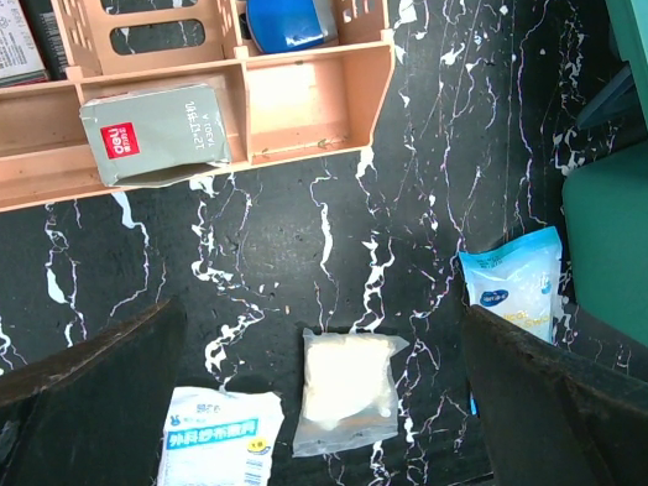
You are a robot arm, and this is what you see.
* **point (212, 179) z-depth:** 34.6 cm
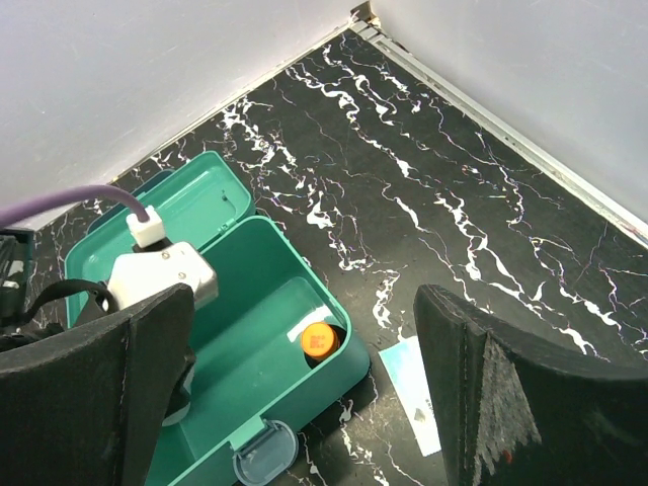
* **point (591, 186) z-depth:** 43.8 cm
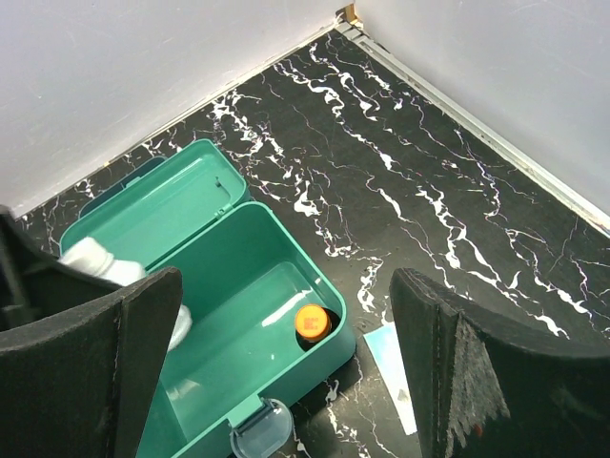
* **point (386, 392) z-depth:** 36.9 cm
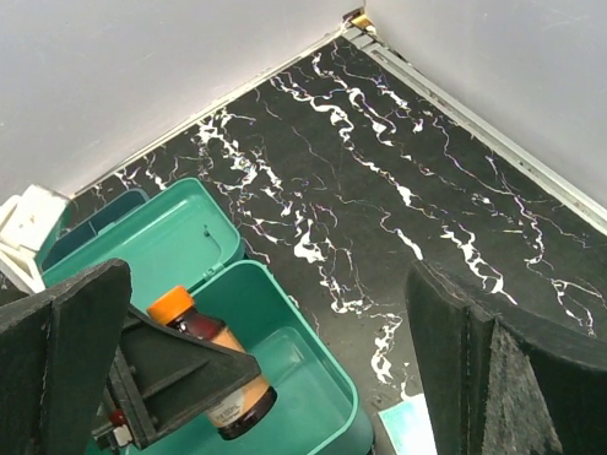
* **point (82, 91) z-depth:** 61.6 cm
